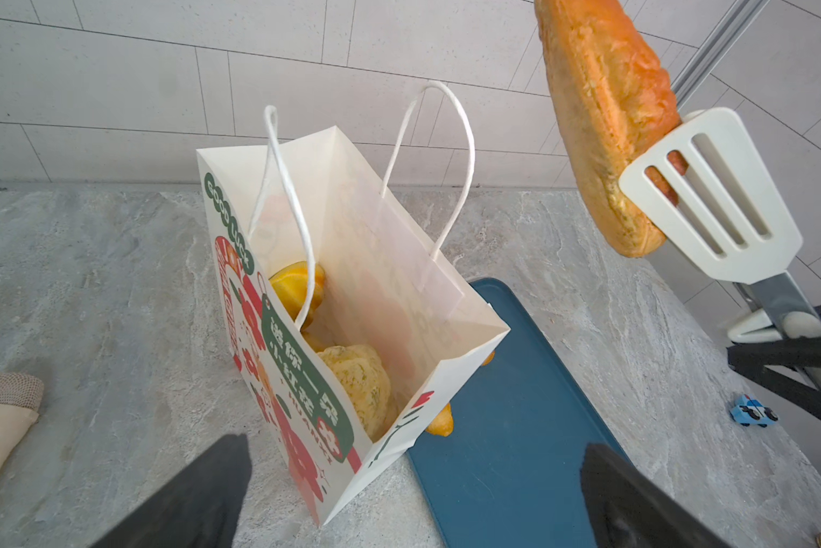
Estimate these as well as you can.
1. Give the lateral move that would center the gripper on the orange-brown loaf near column 605, row 115. Report lengths in inches. Answer in JSON. Count right as positive.
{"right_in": 3.8}
2. Give the distance from the end effector fingertips to the paper bag near column 382, row 237. Report lengths in inches. Answer in JSON.
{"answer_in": 8.7}
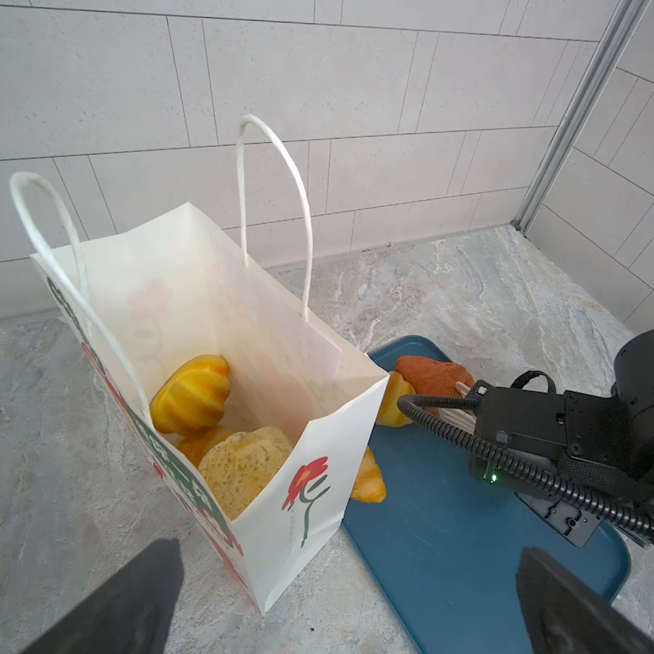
3. Give the lateral move that would center the gripper on the ribbed yellow roll near column 190, row 393. Report lengths in inches. Answer in JSON. Positive means right.
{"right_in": -6.3}
4. Give the distance from the end effector fingertips to the paper bag near column 185, row 295. Report lengths in inches. Answer in JSON.
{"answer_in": 11.5}
